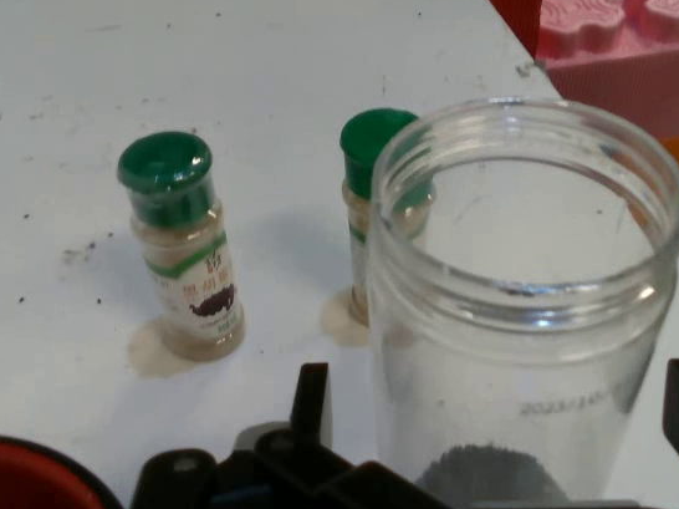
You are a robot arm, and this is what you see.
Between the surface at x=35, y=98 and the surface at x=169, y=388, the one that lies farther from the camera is the surface at x=35, y=98.
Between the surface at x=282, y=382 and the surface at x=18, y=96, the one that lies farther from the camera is the surface at x=18, y=96.
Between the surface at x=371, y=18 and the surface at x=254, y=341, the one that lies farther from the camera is the surface at x=371, y=18.
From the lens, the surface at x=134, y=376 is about 345 millimetres away.
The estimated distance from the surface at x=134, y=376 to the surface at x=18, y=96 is 277 millimetres.
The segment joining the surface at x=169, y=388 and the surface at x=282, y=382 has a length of 51 millimetres.
